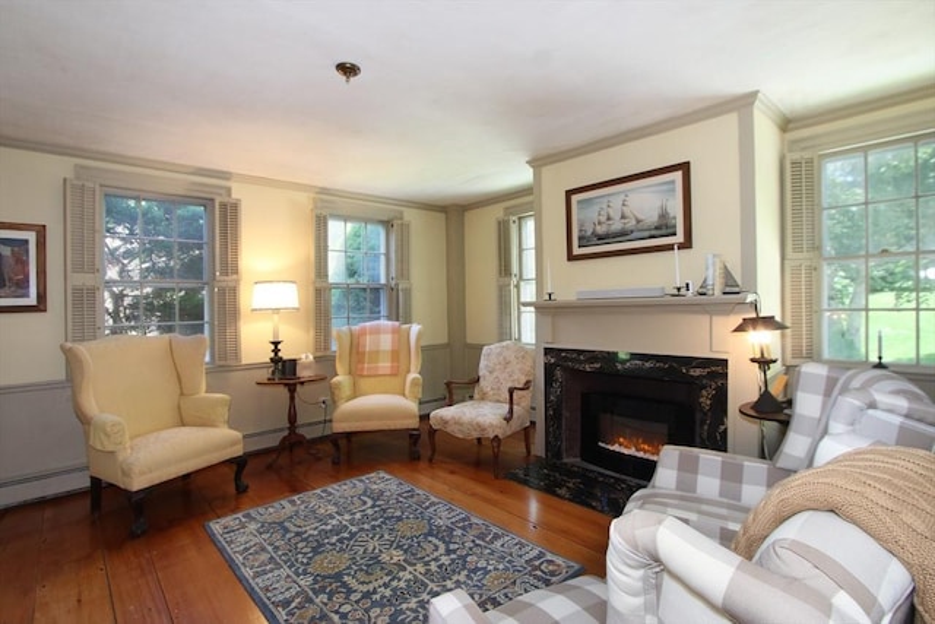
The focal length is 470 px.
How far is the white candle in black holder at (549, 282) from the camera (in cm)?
374.5
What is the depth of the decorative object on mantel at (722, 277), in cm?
274.4
